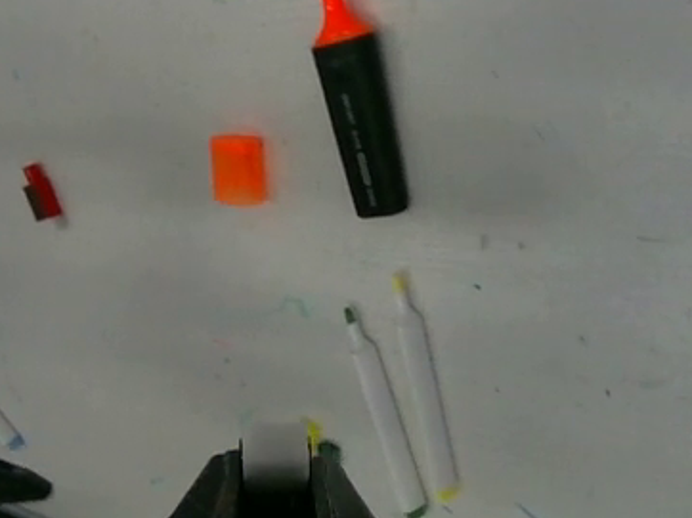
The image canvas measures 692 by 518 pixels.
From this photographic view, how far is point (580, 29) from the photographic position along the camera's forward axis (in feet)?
0.87

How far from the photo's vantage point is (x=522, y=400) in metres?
0.33

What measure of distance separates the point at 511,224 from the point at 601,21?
7.9 centimetres

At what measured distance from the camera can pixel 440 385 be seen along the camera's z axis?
34.5 centimetres

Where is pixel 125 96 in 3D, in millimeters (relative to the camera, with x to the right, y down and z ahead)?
(-114, -83, 383)

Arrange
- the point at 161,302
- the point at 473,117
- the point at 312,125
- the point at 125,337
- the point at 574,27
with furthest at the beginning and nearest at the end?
the point at 125,337 → the point at 161,302 → the point at 312,125 → the point at 473,117 → the point at 574,27

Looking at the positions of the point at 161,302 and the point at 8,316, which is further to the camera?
the point at 8,316

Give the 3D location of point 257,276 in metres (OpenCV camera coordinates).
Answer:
(-0.045, 0.009, 0.379)

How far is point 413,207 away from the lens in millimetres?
321

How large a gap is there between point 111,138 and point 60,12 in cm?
6.9

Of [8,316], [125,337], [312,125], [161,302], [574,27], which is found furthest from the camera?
[8,316]

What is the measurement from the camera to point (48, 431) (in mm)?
541

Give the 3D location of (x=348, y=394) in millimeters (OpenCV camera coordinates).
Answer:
(1, 68, 374)

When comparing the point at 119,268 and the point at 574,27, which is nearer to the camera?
the point at 574,27

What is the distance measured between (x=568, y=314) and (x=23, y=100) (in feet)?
1.05

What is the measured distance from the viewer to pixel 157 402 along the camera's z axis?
1.508 ft

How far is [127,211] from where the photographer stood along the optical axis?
1.352 ft

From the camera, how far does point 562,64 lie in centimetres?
27.2

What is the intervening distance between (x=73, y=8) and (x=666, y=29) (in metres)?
0.28

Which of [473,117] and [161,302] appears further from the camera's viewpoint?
[161,302]

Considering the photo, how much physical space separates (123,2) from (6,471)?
0.798 ft

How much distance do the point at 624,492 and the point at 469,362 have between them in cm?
8.2

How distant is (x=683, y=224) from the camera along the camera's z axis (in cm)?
27.0
